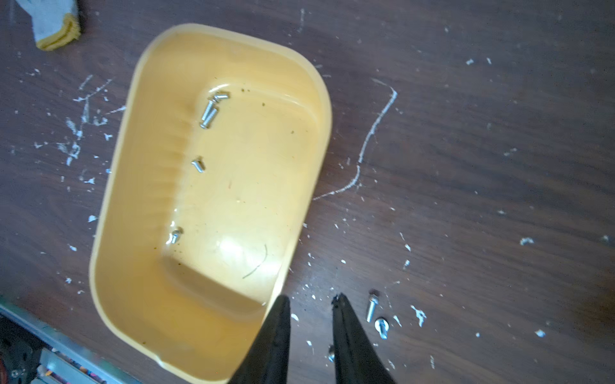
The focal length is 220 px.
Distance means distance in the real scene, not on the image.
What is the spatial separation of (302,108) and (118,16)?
24.5 cm

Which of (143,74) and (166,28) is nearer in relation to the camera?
(143,74)

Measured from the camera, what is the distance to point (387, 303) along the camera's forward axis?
20.2 cm

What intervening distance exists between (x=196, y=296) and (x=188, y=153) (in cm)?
14.6

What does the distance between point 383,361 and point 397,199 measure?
0.473 feet

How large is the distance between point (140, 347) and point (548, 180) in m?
0.36

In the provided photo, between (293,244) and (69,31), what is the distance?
1.158ft

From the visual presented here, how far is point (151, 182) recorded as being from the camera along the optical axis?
0.696ft

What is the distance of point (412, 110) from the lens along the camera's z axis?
0.638 ft

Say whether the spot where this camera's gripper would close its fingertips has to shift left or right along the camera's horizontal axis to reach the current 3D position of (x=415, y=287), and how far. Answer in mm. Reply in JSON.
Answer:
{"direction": "right", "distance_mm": 99}

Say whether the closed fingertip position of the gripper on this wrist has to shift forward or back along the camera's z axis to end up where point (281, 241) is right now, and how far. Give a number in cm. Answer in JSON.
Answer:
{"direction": "forward", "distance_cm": 12.3}

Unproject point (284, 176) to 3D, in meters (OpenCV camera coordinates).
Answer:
(-0.022, -0.011, 0.216)

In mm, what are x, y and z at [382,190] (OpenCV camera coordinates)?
(71, 2, 201)

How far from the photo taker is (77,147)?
267 mm

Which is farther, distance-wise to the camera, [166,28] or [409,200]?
[166,28]

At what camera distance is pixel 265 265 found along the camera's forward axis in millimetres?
221

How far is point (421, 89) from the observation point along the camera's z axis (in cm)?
19.3

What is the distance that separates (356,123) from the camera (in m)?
0.20

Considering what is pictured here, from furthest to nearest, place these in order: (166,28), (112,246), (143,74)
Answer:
(166,28), (112,246), (143,74)

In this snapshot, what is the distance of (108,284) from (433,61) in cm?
34.5

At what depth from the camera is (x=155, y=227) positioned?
231 mm

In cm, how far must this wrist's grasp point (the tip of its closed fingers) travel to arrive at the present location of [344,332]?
2.5

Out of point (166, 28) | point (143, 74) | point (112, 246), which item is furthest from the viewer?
point (166, 28)

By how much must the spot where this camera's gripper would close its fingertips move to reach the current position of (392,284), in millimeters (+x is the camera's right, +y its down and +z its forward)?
(79, 32, 106)

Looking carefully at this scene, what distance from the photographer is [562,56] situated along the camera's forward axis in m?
0.17

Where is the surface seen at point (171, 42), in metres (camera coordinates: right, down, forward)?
(-0.108, -0.108, 0.171)
